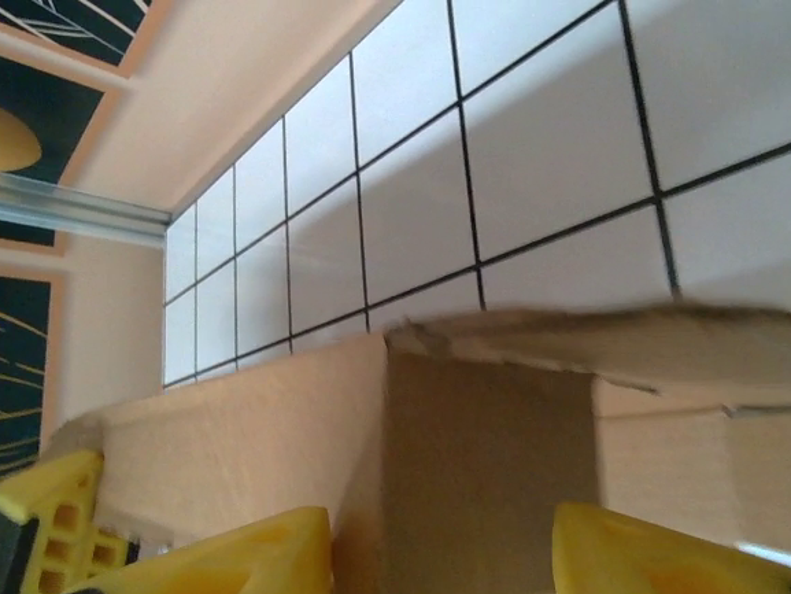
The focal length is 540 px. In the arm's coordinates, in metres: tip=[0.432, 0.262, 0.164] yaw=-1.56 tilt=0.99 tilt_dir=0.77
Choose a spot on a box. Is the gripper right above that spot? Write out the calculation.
Box: at (439, 435)
Going straight down, the gripper lands at: (443, 535)
Gap right in the image ~ -0.001 m
Gap up in the image ~ 0.017 m
Image right, in the arm's axes = (cos(yaw), sin(yaw)) = (cos(-1.56), sin(-1.56)) = (0.011, -1.000)
Image up, in the arm's axes = (-sin(yaw), cos(yaw)) = (1.000, 0.011)
Move = gap right * image right + gap up * image up = -0.001 * (0.011, -1.000) + 0.017 * (1.000, 0.011) = (0.017, 0.001) m
New position = tip + move = (0.432, 0.262) + (0.017, 0.001) = (0.449, 0.263) m
Distance to move = sqrt(0.017**2 + 0.001**2) = 0.017 m
Lined up (within 0.02 m)? 0.017 < 0.02, so yes
